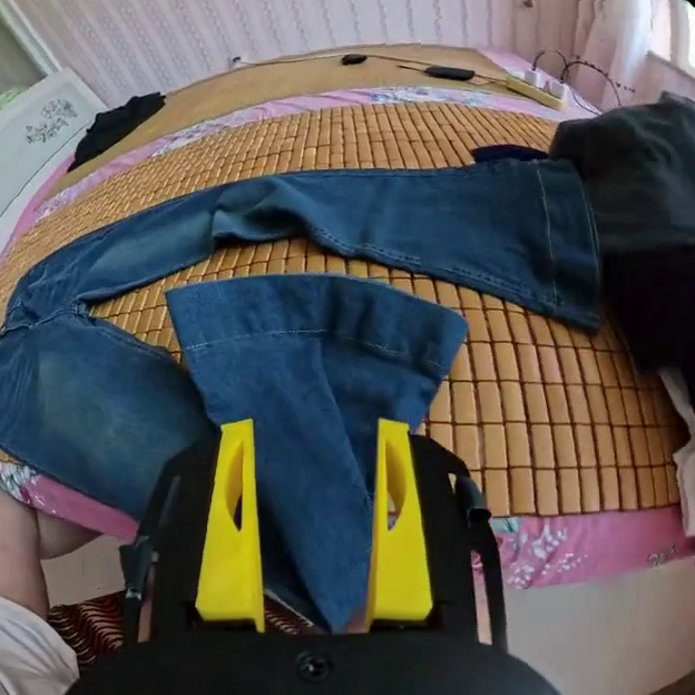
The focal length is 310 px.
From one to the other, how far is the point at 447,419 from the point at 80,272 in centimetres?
72.2

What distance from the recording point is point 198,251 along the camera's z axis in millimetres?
465

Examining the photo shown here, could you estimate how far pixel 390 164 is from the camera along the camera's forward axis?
533mm

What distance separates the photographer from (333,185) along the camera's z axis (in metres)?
0.50

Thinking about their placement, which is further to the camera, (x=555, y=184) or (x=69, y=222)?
(x=69, y=222)

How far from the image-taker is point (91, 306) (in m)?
0.46

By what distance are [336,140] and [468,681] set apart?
75.8 cm

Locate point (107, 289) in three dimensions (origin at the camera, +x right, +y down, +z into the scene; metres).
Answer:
(-0.418, -0.128, 0.459)

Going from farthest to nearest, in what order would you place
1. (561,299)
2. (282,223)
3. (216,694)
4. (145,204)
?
(145,204) → (282,223) → (561,299) → (216,694)

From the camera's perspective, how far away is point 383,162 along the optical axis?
53.8cm

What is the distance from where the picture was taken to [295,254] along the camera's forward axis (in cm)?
42.3

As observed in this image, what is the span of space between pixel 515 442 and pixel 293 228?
389 mm

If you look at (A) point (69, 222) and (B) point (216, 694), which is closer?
(B) point (216, 694)

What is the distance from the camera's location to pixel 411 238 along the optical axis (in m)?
0.41

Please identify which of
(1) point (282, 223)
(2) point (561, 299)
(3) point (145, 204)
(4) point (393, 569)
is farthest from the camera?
(3) point (145, 204)

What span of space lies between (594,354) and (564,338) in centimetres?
4.3

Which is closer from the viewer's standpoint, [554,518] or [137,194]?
[554,518]

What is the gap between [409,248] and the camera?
15.63 inches

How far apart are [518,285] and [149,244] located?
591 mm

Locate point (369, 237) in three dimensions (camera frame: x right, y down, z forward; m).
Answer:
(0.030, -0.147, 0.413)

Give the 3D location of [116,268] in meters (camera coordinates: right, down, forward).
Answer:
(-0.418, -0.169, 0.484)

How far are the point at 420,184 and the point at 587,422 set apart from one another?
16.01 inches

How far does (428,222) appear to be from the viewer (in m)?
0.42
